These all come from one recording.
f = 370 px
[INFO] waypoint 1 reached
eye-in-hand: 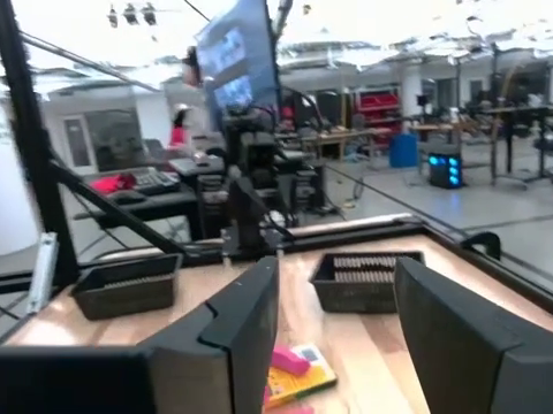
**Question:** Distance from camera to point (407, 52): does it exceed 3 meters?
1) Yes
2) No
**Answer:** 1) Yes

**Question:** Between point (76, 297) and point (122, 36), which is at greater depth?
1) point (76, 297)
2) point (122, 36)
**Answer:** 2) point (122, 36)

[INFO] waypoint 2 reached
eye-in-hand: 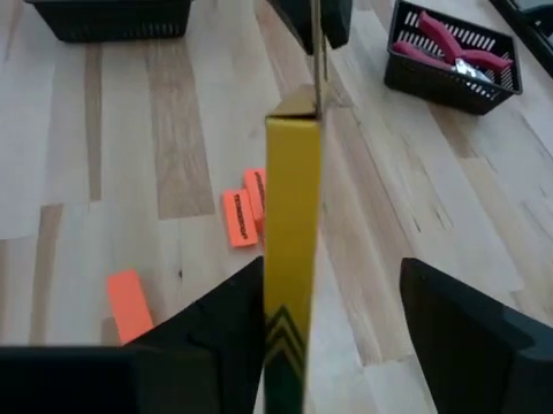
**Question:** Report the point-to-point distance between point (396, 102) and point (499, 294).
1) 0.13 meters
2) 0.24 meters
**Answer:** 2) 0.24 meters

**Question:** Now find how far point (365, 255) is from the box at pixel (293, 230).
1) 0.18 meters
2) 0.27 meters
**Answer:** 2) 0.27 meters

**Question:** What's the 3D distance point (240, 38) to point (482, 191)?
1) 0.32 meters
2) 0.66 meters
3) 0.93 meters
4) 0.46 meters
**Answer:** 1) 0.32 meters

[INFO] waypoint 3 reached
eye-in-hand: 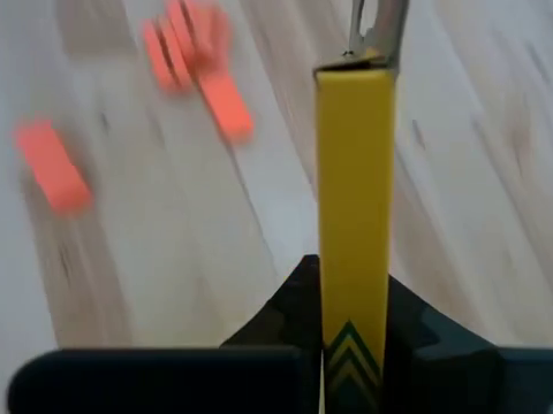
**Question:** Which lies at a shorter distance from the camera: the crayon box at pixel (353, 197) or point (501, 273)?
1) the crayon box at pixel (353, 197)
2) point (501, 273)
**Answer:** 1) the crayon box at pixel (353, 197)

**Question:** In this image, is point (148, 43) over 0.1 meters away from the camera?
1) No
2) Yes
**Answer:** 2) Yes

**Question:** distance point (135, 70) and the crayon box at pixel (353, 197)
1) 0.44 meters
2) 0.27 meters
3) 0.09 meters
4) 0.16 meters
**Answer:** 2) 0.27 meters

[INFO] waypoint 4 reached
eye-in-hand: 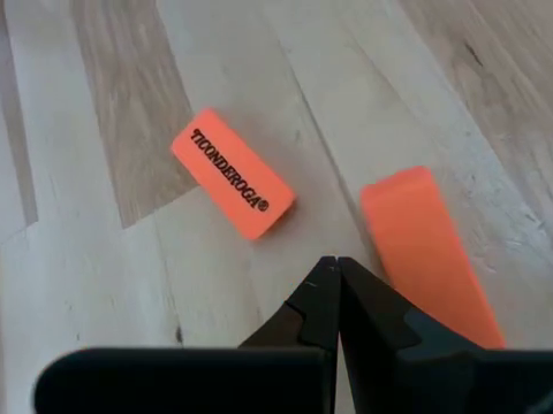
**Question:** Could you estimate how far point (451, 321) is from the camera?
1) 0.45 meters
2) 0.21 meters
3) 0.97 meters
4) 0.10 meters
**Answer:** 4) 0.10 meters

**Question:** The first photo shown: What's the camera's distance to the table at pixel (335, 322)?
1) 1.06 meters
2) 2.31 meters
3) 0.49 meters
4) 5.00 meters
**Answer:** 3) 0.49 meters

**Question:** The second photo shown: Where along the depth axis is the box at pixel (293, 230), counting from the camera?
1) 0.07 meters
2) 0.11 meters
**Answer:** 1) 0.07 meters

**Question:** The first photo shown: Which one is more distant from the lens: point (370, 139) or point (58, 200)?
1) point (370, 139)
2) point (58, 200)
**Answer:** 1) point (370, 139)

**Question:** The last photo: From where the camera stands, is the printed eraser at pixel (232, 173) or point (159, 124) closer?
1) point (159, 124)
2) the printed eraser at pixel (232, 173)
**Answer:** 2) the printed eraser at pixel (232, 173)

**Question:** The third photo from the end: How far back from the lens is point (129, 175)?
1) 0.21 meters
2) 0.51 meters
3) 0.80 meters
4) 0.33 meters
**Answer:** 4) 0.33 meters

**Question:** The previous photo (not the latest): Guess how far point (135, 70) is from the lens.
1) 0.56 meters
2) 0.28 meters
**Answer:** 2) 0.28 meters

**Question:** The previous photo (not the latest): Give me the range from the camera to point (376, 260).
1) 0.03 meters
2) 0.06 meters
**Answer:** 2) 0.06 meters

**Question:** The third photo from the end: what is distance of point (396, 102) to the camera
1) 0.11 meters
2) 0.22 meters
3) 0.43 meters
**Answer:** 3) 0.43 meters

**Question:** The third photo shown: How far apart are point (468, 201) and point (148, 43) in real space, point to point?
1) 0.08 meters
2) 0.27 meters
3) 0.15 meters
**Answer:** 2) 0.27 meters

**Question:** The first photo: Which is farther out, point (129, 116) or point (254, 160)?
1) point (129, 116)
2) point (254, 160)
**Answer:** 1) point (129, 116)

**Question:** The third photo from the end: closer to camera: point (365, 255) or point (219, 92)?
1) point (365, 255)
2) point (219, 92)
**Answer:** 1) point (365, 255)

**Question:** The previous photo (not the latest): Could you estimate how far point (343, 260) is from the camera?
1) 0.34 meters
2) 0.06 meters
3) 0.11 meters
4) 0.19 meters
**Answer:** 2) 0.06 meters

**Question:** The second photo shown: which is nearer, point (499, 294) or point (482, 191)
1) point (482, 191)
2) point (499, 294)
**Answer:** 2) point (499, 294)

